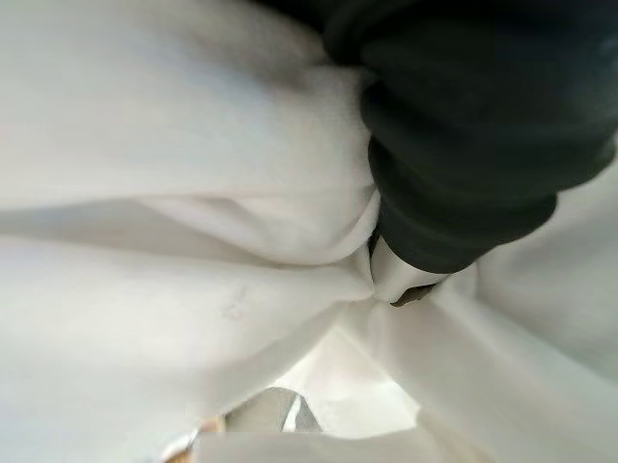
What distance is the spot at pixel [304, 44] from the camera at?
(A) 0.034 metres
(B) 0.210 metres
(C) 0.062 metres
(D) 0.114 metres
(C)
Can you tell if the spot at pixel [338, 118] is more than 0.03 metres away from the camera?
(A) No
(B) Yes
(B)
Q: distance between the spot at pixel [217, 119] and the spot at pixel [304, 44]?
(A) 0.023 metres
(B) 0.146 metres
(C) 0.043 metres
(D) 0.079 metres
(A)
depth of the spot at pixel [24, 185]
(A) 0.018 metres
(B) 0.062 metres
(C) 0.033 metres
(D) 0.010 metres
(B)
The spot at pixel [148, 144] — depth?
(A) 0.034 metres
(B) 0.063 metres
(B)
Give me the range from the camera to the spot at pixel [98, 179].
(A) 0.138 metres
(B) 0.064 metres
(B)
